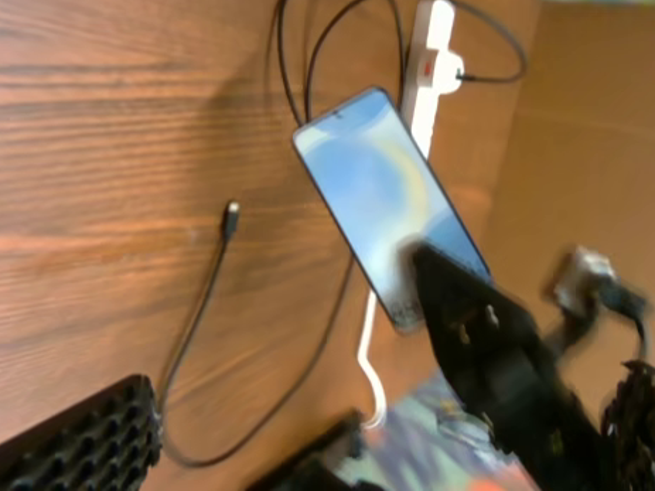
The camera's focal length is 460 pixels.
Is the phone beyond where the jaws end up after a 9.8 cm advance along their pointing direction? Return a boolean.
True
Gripper aimed at the phone, within 2 cm? Return a boolean.
False
